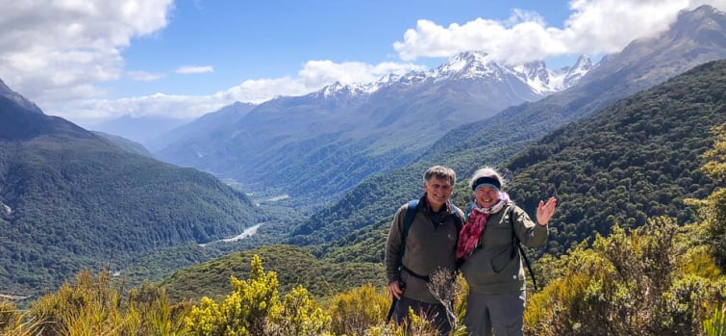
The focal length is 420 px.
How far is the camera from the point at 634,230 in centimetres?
466

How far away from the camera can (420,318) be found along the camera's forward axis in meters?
3.24

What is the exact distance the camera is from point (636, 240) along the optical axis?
4551 millimetres

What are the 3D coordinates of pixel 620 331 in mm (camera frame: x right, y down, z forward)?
(2158, 1369, 3543)

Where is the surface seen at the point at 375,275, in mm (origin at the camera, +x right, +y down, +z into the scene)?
(1499, 12918, 50750)

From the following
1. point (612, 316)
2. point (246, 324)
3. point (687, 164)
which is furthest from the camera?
point (687, 164)

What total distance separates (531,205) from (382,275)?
34863mm

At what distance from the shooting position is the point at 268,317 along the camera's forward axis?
3.14 m

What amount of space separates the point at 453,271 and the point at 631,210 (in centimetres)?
5978

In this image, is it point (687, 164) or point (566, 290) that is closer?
point (566, 290)

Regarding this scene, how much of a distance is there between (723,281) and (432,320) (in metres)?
2.73

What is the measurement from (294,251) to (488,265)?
72505mm

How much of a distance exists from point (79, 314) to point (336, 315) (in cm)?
254

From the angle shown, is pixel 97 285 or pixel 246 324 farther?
pixel 97 285

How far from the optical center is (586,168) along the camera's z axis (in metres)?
73.6

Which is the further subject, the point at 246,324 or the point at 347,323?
the point at 347,323

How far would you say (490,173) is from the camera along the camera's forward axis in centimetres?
396

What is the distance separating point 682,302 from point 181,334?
3775mm

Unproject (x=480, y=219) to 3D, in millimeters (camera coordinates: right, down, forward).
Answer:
(1079, 469, 3891)

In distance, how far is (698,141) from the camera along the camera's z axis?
61.4 meters

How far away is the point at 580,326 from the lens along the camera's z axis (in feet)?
12.5

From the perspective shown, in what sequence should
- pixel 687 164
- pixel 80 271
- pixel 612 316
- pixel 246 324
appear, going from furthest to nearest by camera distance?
pixel 687 164
pixel 80 271
pixel 612 316
pixel 246 324

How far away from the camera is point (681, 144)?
64.6 m
